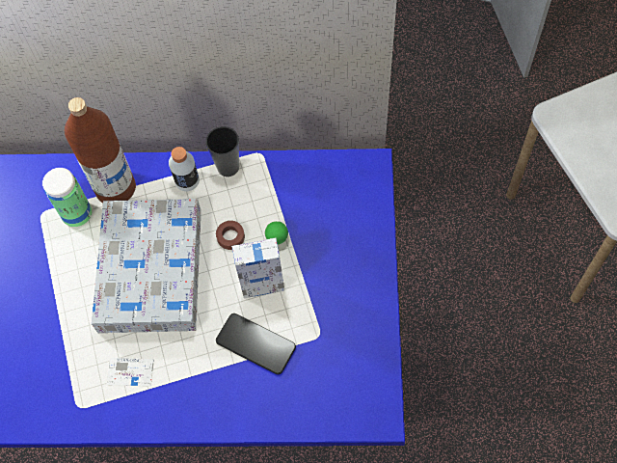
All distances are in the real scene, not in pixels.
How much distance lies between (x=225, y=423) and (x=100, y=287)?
0.359 metres

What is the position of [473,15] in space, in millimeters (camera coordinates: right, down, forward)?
(572, -746, 3136)

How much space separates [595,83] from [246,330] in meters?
1.273

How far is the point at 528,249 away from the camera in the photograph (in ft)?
8.995

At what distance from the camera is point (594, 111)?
2408mm

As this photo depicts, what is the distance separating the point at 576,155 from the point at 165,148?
1.079 metres

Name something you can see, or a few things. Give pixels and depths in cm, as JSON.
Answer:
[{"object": "card", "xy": [130, 371], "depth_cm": 174.1}, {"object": "jar", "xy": [67, 197], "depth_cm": 177.3}]

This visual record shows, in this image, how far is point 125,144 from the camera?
239.4 centimetres

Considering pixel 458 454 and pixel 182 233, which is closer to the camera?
pixel 182 233

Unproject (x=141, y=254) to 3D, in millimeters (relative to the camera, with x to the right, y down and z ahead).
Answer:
(-330, 45, 1791)

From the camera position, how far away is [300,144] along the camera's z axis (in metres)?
2.392

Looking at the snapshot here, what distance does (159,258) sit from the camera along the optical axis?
1.785m

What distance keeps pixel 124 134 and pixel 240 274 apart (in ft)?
2.675

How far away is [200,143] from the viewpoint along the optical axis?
2389 mm

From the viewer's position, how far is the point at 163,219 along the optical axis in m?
1.823

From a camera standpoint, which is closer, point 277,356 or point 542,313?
point 277,356

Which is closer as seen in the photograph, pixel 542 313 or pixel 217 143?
pixel 217 143

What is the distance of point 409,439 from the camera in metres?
2.502
